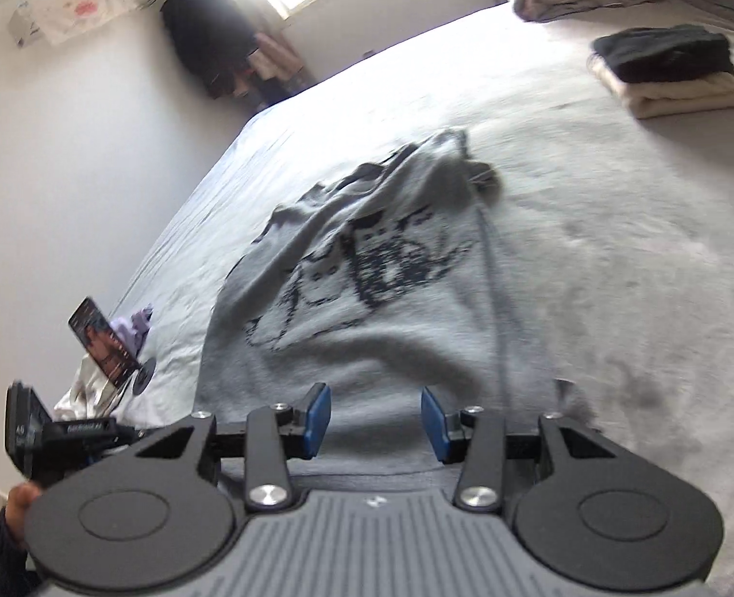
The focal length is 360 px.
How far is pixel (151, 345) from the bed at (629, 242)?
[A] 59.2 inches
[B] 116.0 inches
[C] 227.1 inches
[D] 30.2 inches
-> [D] 30.2 inches
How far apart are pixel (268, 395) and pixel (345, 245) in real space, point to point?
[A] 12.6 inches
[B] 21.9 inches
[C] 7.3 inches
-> [C] 7.3 inches
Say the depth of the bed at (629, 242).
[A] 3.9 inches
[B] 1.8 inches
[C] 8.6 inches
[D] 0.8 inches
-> [C] 8.6 inches
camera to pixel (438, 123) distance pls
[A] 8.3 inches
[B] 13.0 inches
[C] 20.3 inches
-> [C] 20.3 inches
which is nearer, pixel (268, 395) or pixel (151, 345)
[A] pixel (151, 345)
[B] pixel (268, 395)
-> [B] pixel (268, 395)
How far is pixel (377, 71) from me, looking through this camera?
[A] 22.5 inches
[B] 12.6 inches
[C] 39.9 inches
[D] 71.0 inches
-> [C] 39.9 inches
